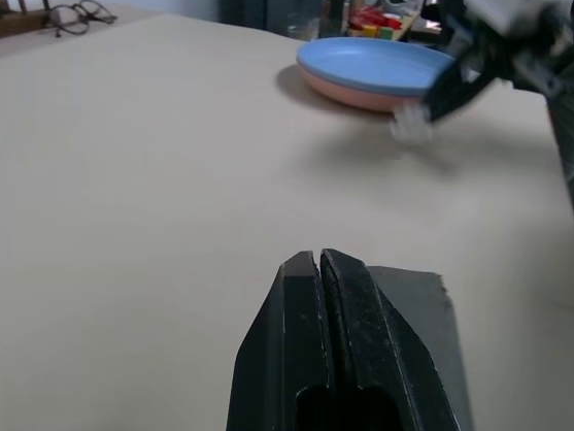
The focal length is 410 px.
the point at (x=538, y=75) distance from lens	24.4 centimeters
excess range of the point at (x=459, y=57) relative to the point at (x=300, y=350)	21.4 centimeters
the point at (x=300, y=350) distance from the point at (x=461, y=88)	27.2 centimeters
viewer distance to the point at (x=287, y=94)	42.5 centimeters
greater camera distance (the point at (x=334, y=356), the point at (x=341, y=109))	The point at (x=341, y=109)
